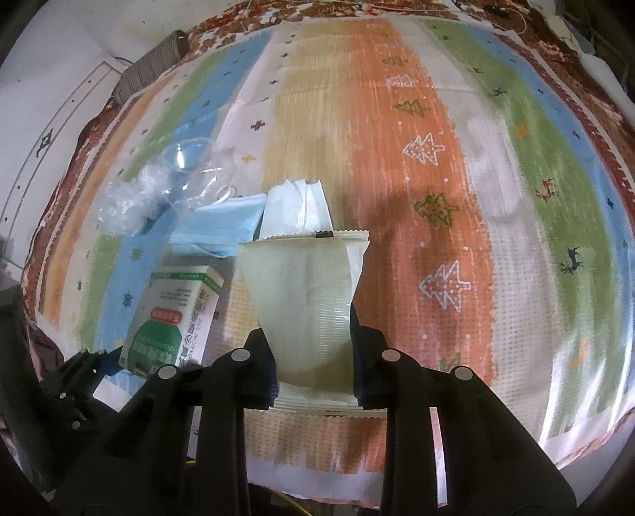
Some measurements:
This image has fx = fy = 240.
What's the length of the vector from the striped patterned cloth at x=516, y=199 to pixel x=497, y=342 in centimeters? about 13.3 cm
Please tell me the depth of the striped patterned cloth at x=516, y=199 as seen from the camera. In centimeters, please. about 16.7 cm
Find the distance between pixel x=248, y=313 and the camera. In centimeters, please. about 18.4 cm
Which object, pixel x=411, y=278 or the pale cream plastic packet at x=306, y=294, has more distance to the camera? pixel x=411, y=278
Compared to pixel x=367, y=446, how much farther from the lens is pixel x=379, y=52 in centimeters? about 17.1 cm
which of pixel x=497, y=342 and pixel x=191, y=183 does the camera see from farther away pixel x=191, y=183
What depth would a depth sensor at the camera report for pixel x=439, y=244 in centimeters? about 17.2 cm
